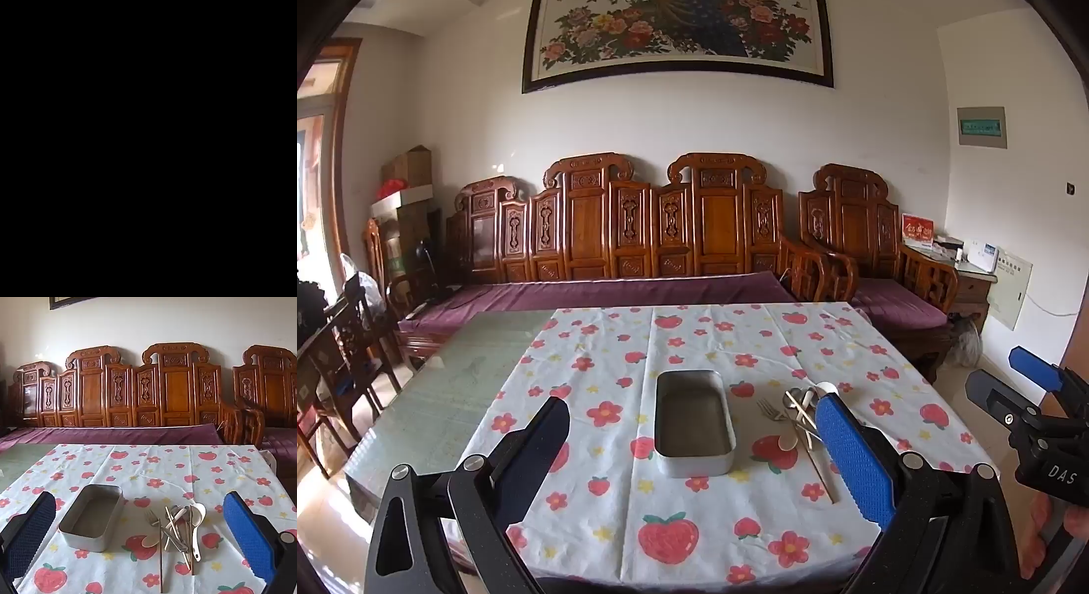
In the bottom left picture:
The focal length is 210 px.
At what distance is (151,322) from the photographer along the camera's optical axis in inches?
56.15

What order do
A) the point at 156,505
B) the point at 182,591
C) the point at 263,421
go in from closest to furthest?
1. the point at 182,591
2. the point at 156,505
3. the point at 263,421

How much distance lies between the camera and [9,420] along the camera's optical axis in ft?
5.99

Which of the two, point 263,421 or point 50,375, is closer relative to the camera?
point 263,421

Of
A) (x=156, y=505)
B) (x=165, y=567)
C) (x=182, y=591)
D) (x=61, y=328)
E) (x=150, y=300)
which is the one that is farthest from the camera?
(x=61, y=328)

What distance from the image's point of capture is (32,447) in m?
1.03

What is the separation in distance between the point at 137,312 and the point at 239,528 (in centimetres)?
172.8

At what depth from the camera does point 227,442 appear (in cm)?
119.4

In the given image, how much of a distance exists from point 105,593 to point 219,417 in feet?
4.57

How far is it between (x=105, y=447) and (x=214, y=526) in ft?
2.12

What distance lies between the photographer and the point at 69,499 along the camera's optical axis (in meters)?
0.61

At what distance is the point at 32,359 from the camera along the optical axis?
5.547ft

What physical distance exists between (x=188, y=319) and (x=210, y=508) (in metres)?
1.43

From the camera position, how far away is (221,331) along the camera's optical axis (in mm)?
1357

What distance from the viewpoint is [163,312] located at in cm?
137.7

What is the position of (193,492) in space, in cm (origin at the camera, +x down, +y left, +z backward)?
(14.7, -14.1, -62.1)

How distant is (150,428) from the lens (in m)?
1.53

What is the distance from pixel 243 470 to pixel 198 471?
0.17m

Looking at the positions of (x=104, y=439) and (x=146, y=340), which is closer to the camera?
(x=104, y=439)

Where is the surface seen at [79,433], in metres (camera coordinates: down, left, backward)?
(-0.093, 0.526, -1.516)

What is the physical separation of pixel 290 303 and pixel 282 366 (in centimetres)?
61.3

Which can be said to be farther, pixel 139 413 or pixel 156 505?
pixel 139 413

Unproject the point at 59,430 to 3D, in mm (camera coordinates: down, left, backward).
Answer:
(-119, 742, -1608)
